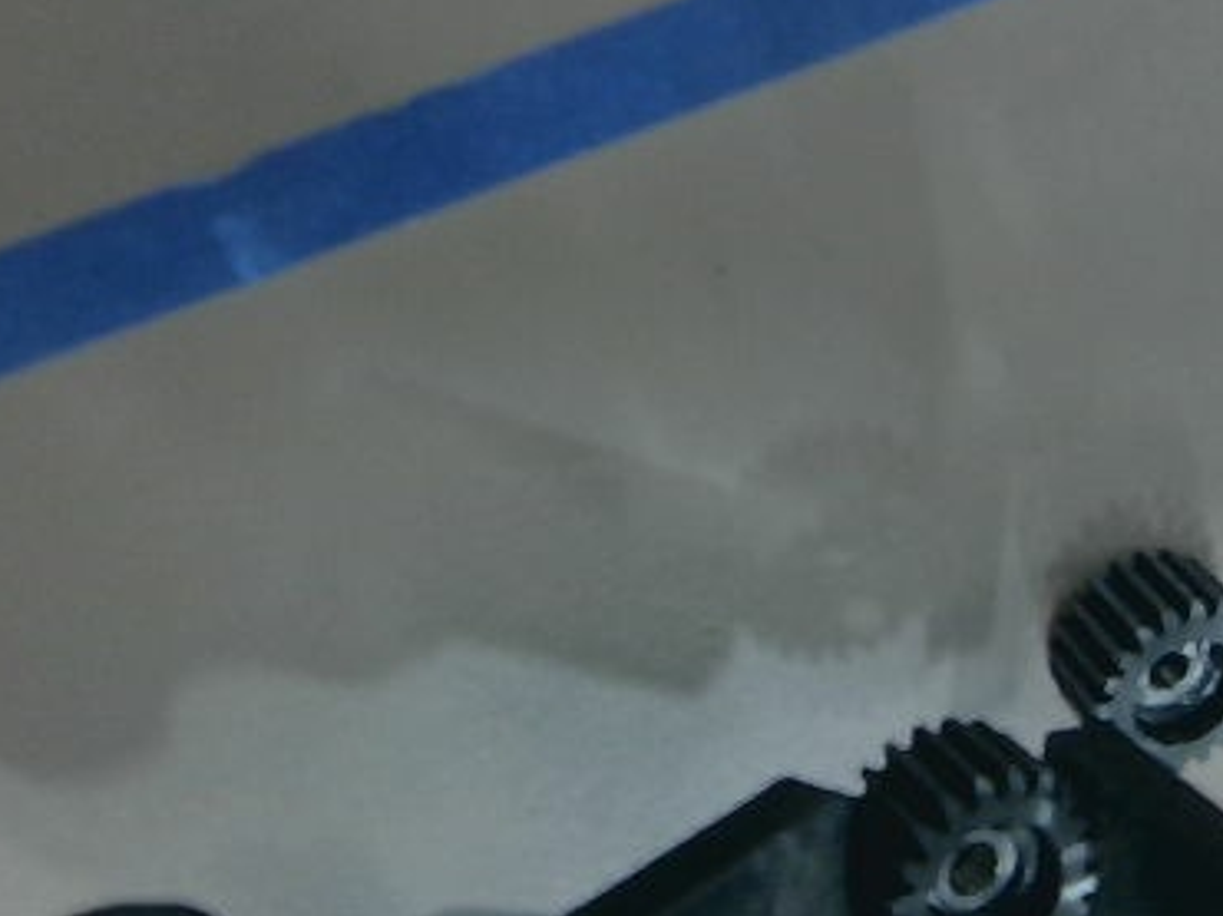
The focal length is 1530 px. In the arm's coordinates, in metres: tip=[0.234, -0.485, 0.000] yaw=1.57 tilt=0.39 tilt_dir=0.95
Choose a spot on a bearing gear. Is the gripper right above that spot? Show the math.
Bearing gear: at (976, 868)
Where the gripper would land: (918, 753)
Gap right in the picture ≈ -0.007 m (as if seen from straight overhead; perspective puts the point's pixel right of the landing spot)
Gap up in the picture ≈ 0.013 m (as if seen from straight overhead; perspective puts the point's pixel below the landing spot)
Picture right, in the arm's axes = (cos(yaw), sin(yaw)) = (cos(1.57), sin(1.57)) = (0.001, 1.000)
Picture up, in the arm's axes = (-sin(yaw), cos(yaw)) = (-1.000, 0.001)
Move = gap right * picture right + gap up * picture up = -0.007 * (0.001, 1.000) + 0.013 * (-1.000, 0.001) = (-0.013, -0.007) m
Goal = tip + move = (0.234, -0.485) + (-0.013, -0.007) = (0.221, -0.492) m
Length of the move = sqrt((-0.013)^2 + (-0.007)^2) = 0.015 m
Lined up (within 0.02 m)? 0.015 < 0.02, so yes
